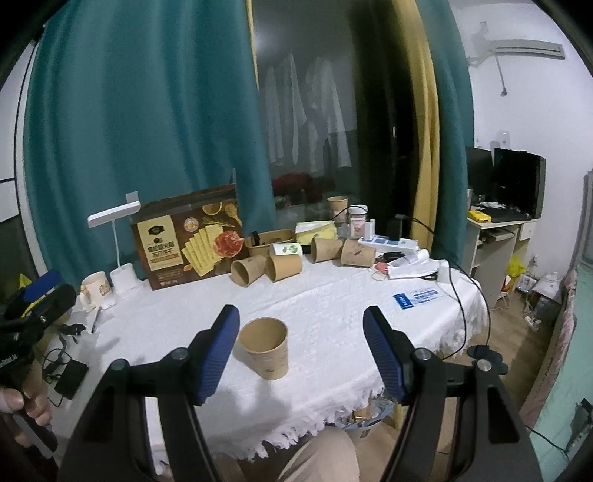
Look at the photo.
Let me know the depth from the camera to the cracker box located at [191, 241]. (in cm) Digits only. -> 60.6
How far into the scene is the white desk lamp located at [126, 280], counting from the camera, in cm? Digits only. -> 57.7
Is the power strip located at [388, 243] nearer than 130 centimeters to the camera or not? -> Yes
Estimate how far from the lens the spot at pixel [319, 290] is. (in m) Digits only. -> 0.549
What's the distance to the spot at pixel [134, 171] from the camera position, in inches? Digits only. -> 21.8
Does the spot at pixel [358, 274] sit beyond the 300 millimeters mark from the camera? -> Yes
